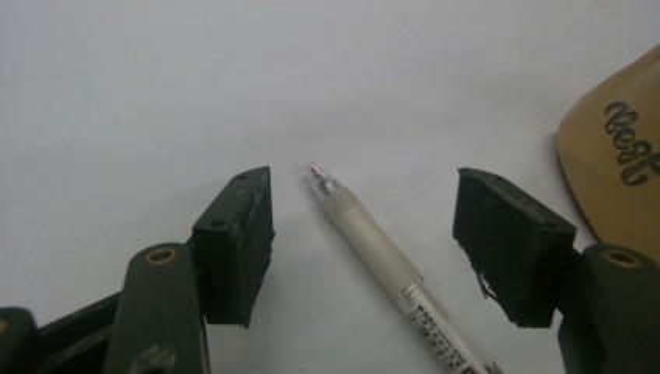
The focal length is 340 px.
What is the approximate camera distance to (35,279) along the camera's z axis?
9.7cm

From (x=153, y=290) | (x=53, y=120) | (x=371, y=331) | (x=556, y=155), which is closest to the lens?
(x=153, y=290)

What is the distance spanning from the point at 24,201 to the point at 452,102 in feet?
0.569

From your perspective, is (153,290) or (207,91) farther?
(207,91)

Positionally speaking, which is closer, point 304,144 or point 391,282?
point 391,282

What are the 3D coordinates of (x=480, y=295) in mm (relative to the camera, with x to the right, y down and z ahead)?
(50, 36, 112)

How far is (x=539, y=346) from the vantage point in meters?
0.105

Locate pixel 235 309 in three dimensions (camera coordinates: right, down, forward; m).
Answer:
(-0.019, 0.025, 0.069)

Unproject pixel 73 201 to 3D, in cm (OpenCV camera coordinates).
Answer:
(-8.5, 0.5, 11.1)

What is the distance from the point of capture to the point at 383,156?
0.139 meters

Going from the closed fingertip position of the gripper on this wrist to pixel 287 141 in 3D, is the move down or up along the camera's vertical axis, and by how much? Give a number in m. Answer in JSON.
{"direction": "up", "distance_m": 0.021}

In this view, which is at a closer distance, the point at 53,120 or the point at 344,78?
the point at 53,120

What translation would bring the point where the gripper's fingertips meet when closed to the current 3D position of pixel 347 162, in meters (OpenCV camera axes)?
(-0.003, -0.012, 0.023)

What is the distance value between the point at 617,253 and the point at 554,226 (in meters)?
0.012

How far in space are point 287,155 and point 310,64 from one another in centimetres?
5.7

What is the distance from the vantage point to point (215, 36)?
167 mm

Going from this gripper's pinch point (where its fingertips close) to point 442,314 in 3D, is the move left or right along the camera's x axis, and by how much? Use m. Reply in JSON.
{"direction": "right", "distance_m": 0.023}

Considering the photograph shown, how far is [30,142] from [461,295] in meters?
0.160

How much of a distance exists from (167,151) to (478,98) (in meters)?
0.144

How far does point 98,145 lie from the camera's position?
0.407ft

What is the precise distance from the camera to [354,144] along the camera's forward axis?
141 mm

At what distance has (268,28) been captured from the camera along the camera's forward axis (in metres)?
0.176

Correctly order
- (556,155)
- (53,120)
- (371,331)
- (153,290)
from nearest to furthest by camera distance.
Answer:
(153,290)
(371,331)
(53,120)
(556,155)

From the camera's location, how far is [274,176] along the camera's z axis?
12.7 cm

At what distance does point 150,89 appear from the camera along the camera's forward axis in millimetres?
142

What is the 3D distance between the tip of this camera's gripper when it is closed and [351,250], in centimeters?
2.0

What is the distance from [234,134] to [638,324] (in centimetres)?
12.7
